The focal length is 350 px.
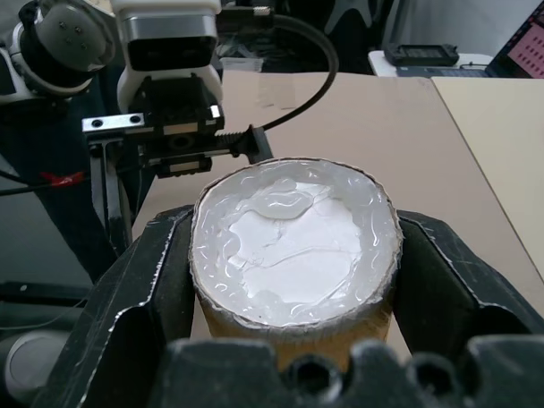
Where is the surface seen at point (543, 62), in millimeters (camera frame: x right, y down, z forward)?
(658, -344, 862)

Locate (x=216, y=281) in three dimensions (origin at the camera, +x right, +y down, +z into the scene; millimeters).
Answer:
(-13, 18, 81)

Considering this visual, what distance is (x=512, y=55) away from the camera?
949 millimetres

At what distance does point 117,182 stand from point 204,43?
8.7cm

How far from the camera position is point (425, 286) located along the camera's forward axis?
7.6 centimetres

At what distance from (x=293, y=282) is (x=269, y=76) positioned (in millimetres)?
494

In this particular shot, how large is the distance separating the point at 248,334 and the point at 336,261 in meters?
0.027

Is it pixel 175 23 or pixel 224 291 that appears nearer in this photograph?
pixel 224 291

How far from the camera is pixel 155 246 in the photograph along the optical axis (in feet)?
0.246

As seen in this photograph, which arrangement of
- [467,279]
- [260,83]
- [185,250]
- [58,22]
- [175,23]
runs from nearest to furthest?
1. [467,279]
2. [185,250]
3. [175,23]
4. [58,22]
5. [260,83]

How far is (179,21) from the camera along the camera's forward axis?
6.07 inches

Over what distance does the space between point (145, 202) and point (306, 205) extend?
0.988 feet

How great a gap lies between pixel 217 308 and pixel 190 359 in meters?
0.021

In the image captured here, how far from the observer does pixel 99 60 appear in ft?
0.881

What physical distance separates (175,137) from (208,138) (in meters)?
0.021

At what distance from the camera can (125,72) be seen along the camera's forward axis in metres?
0.181

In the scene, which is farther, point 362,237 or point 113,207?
point 113,207

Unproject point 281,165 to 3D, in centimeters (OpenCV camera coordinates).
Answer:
(0.3, -1.1, 10.6)

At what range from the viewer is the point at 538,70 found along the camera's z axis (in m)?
0.871

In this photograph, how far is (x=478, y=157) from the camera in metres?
0.444

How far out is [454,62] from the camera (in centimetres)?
98.4

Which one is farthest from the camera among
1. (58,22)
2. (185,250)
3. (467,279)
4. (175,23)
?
(58,22)

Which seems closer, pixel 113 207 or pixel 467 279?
pixel 467 279
